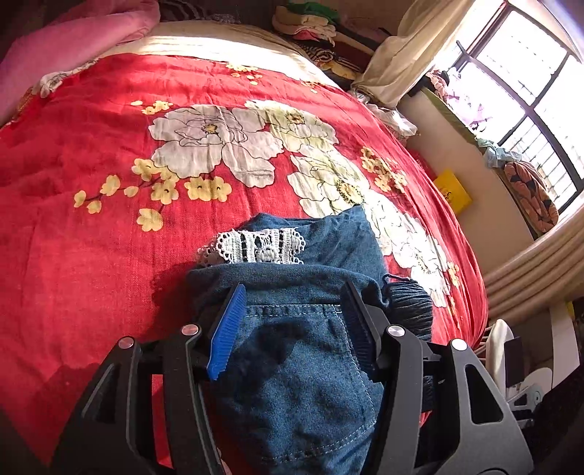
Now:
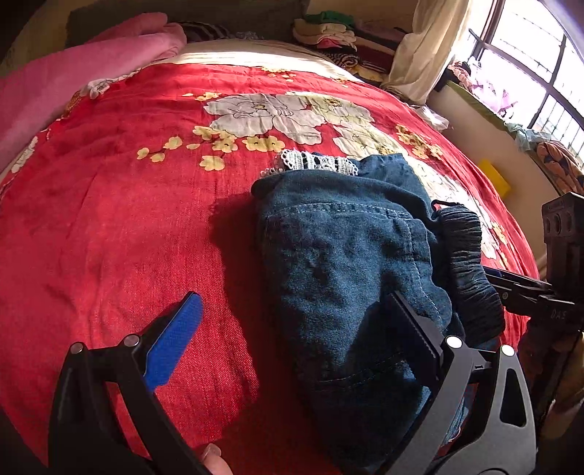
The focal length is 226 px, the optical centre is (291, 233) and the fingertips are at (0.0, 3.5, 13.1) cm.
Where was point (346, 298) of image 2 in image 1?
[275, 402]
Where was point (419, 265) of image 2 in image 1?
[358, 361]
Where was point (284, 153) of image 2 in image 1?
[220, 238]
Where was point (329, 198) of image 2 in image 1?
[263, 298]
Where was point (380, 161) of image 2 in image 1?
[334, 224]
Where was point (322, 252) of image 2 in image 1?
[252, 363]
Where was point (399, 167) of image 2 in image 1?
[354, 228]
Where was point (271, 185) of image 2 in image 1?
[204, 284]
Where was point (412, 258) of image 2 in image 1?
[351, 355]
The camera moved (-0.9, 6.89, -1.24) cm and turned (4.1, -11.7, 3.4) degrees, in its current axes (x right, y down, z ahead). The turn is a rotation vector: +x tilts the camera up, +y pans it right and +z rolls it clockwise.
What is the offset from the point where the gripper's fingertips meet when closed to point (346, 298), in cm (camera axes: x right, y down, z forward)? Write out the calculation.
Same point in image 1: (275, 402)
Lens distortion: too large to triangulate
Depth by eye: about 10.0 cm
Right of the camera: about 2.6 cm
Down from the camera: about 3.1 cm
From the fingertips = (right, down, depth) - fingertips = (2.6, 3.1, 10.0) - (0.0, 3.5, 13.1) = (2.6, -0.4, -3.1) cm
Is that point where the fingertips would close? maybe
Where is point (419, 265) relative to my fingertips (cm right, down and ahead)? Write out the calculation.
Same point in image 1: (358, 361)
Lens distortion: too large to triangulate
Depth by eye: about 11.3 cm
Right of the camera: about 7.3 cm
Down from the camera: about 1.9 cm
From the fingertips = (right, down, depth) - fingertips = (7.3, 1.9, 11.3) - (0.0, 3.5, 13.1) = (7.3, -1.6, -1.8) cm
Is that point where the fingertips would close? no
